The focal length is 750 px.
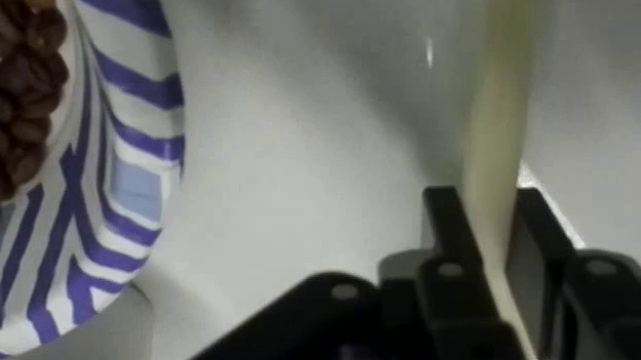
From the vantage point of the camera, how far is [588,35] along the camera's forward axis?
0.539 ft

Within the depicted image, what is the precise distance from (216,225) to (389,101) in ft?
0.19

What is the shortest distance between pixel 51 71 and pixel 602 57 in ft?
0.40

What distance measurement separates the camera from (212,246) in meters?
0.20

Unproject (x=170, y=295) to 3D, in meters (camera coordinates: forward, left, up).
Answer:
(0.217, 0.042, -0.033)

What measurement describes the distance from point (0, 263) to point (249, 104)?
6.7cm

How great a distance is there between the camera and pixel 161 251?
20.5cm

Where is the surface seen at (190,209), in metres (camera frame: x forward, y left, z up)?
(0.196, 0.033, -0.008)

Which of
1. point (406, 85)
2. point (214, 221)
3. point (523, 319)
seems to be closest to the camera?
point (523, 319)

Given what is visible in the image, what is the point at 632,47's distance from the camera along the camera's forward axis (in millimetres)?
166

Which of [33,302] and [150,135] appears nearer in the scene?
[150,135]

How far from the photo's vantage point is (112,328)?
19.7 cm

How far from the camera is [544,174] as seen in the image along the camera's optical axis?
19.0 centimetres

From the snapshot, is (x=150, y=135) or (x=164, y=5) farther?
(x=164, y=5)

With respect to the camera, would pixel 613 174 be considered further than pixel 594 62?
Yes

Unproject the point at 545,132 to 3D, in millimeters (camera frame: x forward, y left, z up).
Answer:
(181, -55, 12)

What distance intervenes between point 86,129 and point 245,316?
8.5 cm

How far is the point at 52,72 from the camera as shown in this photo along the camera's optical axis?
0.532 ft

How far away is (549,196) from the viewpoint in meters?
0.19

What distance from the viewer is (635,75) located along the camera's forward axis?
171 mm

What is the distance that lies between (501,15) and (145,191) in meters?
0.08

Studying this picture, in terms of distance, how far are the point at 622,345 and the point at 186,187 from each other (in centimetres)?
11.9

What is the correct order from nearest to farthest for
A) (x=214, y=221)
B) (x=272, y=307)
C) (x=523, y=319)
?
1. (x=272, y=307)
2. (x=523, y=319)
3. (x=214, y=221)
